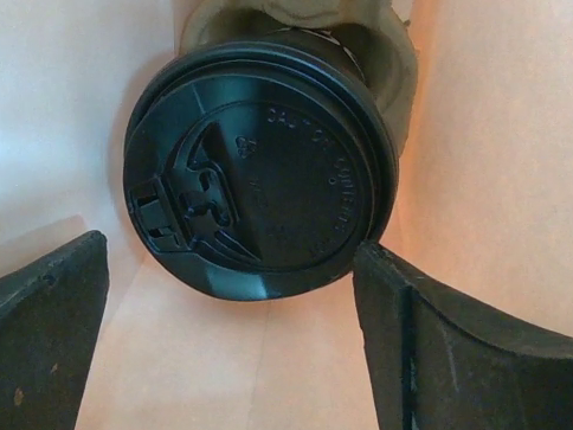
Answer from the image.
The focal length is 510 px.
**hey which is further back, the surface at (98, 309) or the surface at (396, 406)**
The surface at (98, 309)

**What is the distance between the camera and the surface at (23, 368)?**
9 centimeters

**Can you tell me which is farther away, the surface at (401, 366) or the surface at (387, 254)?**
The surface at (387, 254)

